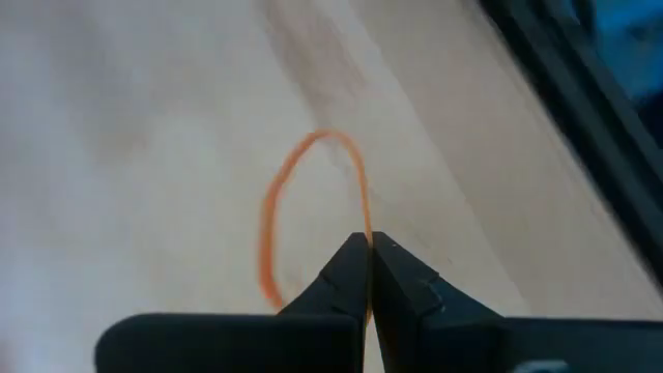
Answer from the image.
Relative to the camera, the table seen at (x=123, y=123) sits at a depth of 8 in.
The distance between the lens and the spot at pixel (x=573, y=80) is 6 in.
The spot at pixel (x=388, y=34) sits 7 in from the camera.
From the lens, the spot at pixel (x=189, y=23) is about 8 in away.
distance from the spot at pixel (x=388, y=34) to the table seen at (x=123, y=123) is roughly 7 in
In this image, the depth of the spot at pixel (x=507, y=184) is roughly 6 in.
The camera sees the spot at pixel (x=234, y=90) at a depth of 8 in.
